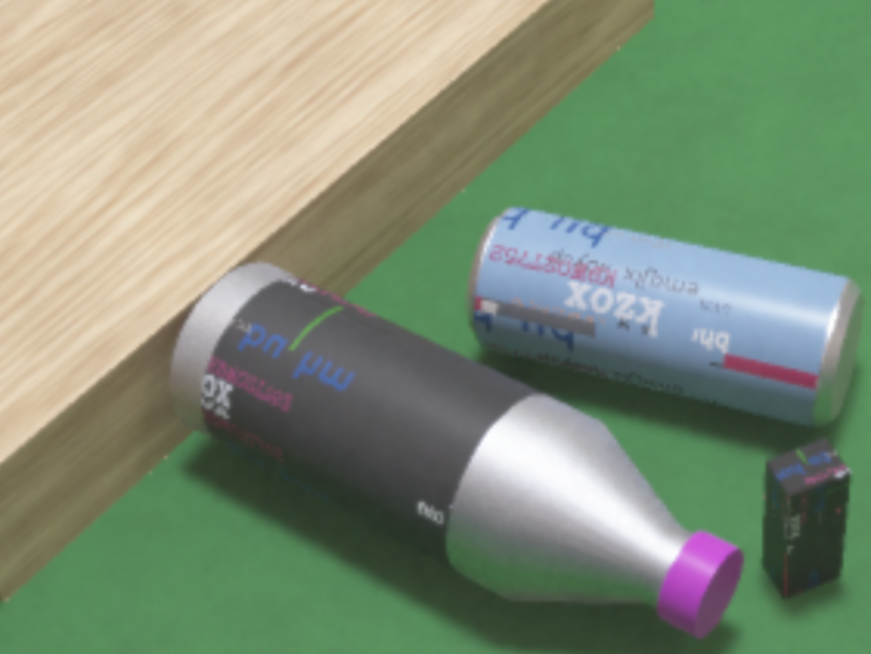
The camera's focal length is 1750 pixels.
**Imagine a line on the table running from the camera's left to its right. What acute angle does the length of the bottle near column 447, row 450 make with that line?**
37 degrees.

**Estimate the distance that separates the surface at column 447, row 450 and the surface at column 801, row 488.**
10.9cm.

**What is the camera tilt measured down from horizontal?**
46 degrees.

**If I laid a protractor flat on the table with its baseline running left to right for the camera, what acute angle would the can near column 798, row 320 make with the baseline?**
23 degrees.

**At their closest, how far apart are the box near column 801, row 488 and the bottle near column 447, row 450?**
1.5cm.

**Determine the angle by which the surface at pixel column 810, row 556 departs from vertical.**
0 degrees.

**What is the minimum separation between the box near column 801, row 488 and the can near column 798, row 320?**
3.6cm.

